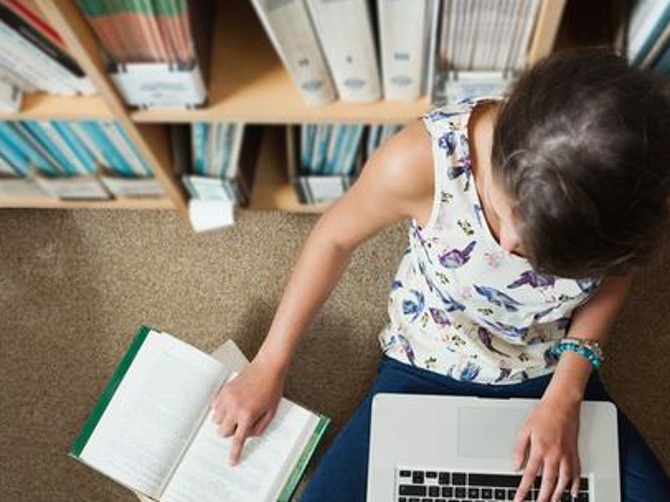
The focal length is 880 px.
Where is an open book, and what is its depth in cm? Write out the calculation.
Pixel: (190, 446)
Edges: (108, 387), (289, 499)
Apparent span = sqrt((289 - 108)**2 + (499 - 387)**2) = 213 px
Actual span ~ 32.9 cm
Distance from the camera = focal length * actual span / apparent span = 880 * 32.9 / 213 = 135.9 cm
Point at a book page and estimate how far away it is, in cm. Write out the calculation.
Pixel: (154, 413)
Edges: (114, 479), (192, 347)
Apparent span = sqrt((192 - 114)**2 + (479 - 347)**2) = 153 px
Actual span ~ 23.8 cm
Distance from the camera = focal length * actual span / apparent span = 880 * 23.8 / 153 = 136.9 cm
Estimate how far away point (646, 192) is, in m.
0.89
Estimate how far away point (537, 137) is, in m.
0.90
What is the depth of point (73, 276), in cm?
169.9
